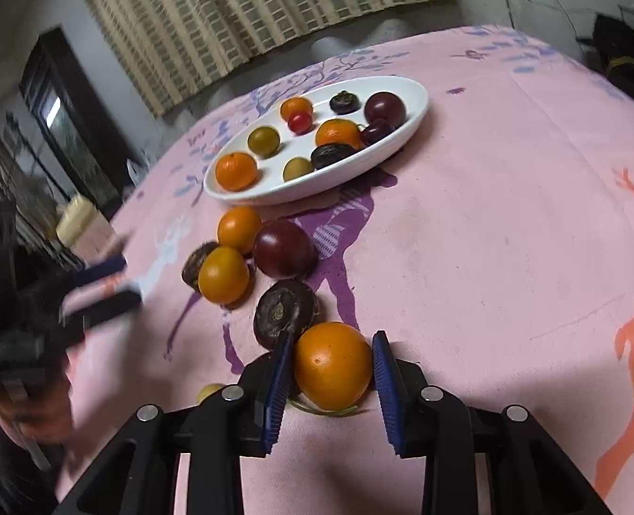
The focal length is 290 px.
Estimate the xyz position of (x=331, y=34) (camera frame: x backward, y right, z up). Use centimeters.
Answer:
(-86.4, 4.2, 85.7)

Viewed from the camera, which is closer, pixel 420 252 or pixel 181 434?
pixel 181 434

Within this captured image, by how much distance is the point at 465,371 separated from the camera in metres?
0.10

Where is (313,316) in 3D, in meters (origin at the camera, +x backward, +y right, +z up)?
(-0.144, -0.002, -0.030)

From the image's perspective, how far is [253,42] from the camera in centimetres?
84.2

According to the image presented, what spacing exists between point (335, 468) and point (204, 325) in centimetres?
14.0

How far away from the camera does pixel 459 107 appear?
24.1cm

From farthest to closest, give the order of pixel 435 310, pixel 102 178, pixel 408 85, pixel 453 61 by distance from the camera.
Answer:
pixel 102 178 > pixel 453 61 > pixel 408 85 > pixel 435 310

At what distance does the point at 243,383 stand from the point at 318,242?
5.05 inches

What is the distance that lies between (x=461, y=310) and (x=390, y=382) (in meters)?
0.06

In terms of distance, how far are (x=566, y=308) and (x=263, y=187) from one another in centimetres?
26.6

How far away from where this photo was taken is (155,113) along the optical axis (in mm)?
1149

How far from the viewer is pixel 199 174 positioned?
1.411 feet

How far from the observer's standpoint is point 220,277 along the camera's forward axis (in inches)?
7.22

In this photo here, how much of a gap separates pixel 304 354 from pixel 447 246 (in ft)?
0.32

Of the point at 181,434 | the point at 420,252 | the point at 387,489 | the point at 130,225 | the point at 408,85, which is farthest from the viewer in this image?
the point at 130,225

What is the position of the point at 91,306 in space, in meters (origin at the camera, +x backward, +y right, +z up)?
(-0.122, -0.125, -0.025)

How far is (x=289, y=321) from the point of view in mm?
143

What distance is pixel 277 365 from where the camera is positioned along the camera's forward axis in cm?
9.8

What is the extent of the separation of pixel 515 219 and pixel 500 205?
15mm

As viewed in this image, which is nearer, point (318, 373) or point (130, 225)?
point (318, 373)

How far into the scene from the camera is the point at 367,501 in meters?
0.08

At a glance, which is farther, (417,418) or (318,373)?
(318,373)
